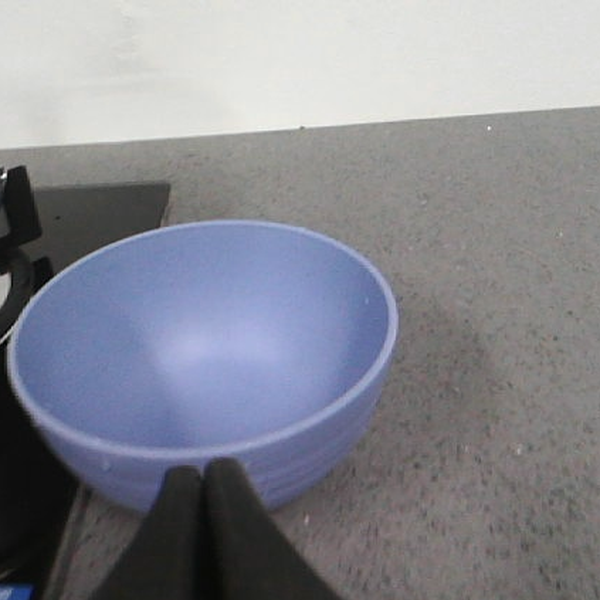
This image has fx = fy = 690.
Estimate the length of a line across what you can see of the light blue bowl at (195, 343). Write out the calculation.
Physical span ≈ 13.6 cm
Edges: (9, 369), (389, 361)
Span in the image = sqrt((389 - 9)^2 + (369 - 361)^2) = 380 px
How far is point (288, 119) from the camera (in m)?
0.61
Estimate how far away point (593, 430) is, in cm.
29.9
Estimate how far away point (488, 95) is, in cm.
59.3
